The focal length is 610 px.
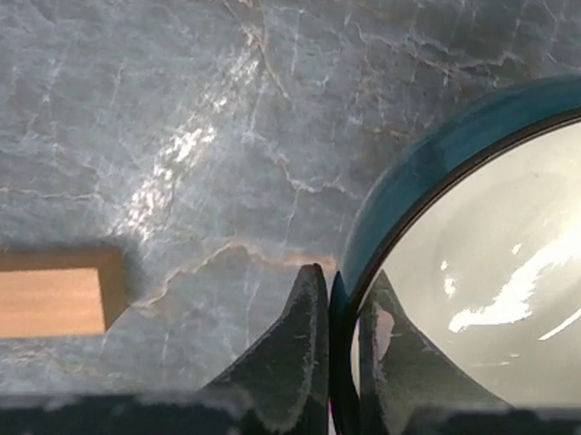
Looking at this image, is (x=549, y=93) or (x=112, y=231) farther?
(x=112, y=231)

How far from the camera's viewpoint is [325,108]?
22.3 cm

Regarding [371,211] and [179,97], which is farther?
[179,97]

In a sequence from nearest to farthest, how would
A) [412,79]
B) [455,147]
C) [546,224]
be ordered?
[455,147], [546,224], [412,79]

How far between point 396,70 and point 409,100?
0.46 inches

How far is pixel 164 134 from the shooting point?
0.228m

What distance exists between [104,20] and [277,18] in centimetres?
6.1

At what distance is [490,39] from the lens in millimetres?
214

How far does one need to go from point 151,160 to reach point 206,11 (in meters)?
0.057

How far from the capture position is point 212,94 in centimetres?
22.4

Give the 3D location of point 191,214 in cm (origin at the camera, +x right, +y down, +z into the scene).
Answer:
(-3.7, -0.1, 23.4)

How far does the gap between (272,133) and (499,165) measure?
0.097m

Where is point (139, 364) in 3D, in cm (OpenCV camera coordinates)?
(-5.9, 5.8, 24.7)

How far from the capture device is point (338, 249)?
23.3cm

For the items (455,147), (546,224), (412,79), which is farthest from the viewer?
(412,79)

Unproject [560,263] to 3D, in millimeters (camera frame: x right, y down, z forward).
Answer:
(75, 13, 160)

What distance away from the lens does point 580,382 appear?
0.159 m

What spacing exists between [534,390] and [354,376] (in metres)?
0.081

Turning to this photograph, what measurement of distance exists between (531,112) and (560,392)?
9.3 centimetres

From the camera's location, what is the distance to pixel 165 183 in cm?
23.2

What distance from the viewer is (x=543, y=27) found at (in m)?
0.212

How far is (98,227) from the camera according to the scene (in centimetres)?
23.6

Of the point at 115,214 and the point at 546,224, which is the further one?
the point at 115,214
